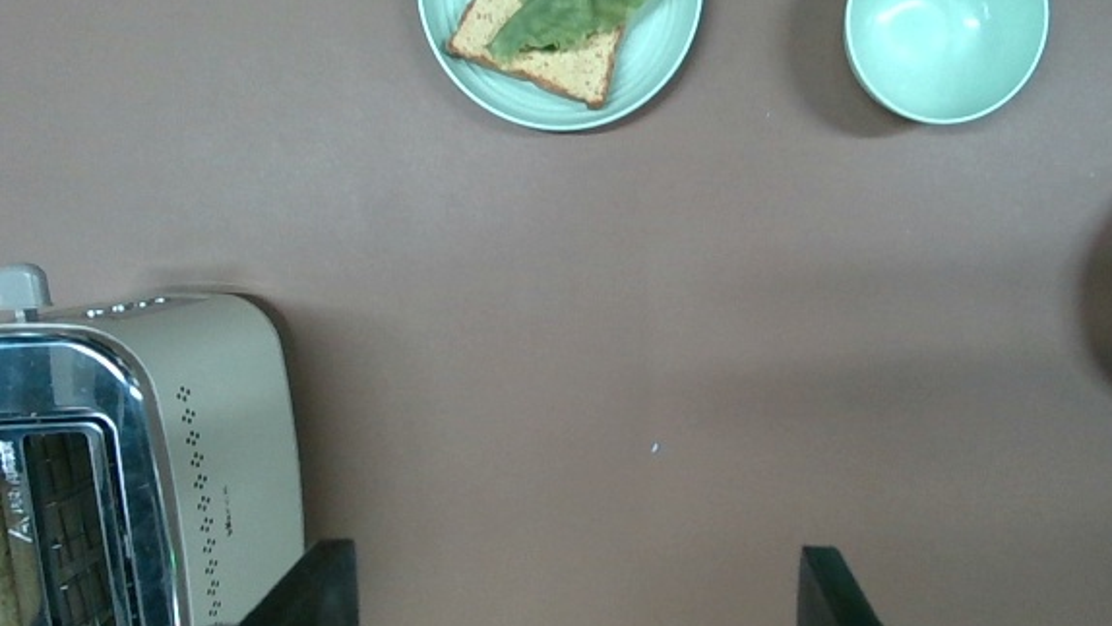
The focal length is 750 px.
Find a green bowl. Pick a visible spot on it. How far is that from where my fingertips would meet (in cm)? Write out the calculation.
Where the fingertips would meet: at (578, 586), depth ≈ 16.4 cm
Green bowl: at (950, 4), depth ≈ 52.6 cm
Ahead = object depth − fingertip depth = 52.6 − 16.4 = 36.2 cm
Right of the fingertips ≈ 23.9 cm
Down from the fingertips ≈ -27.2 cm
Total distance = √(ahead² + right² + down²) = √(36.2² + 23.9² + (-27.2)²) = 51.2 cm
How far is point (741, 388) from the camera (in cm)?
57.2
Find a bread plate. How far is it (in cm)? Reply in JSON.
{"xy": [661, 33], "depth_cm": 53.3}
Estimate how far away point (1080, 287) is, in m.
0.563
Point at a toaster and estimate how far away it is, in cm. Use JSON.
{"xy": [152, 477], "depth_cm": 40.1}
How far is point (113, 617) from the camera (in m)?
0.439
